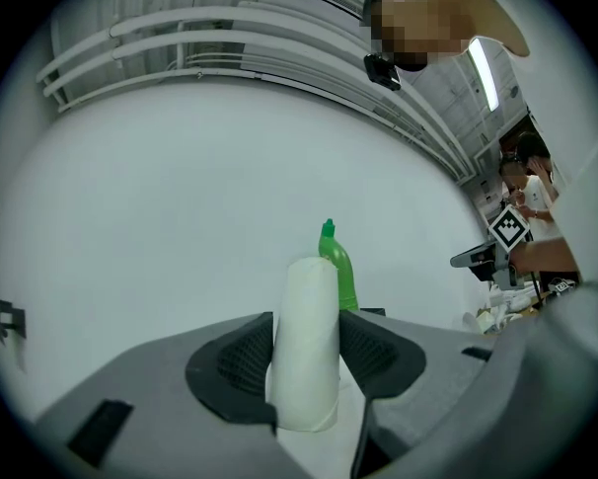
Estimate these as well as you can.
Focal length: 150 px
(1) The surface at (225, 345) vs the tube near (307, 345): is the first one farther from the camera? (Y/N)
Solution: N
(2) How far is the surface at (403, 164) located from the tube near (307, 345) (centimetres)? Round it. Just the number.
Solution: 132
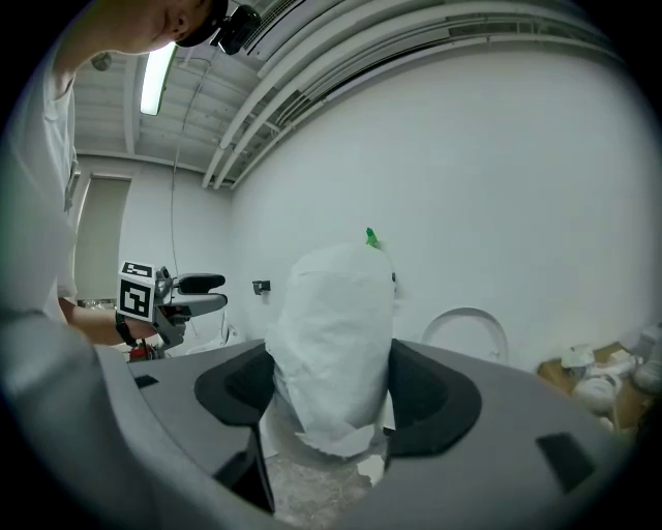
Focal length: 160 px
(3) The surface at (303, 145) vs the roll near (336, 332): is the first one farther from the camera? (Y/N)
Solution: Y
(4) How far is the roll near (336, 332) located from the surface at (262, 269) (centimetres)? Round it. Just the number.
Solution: 160
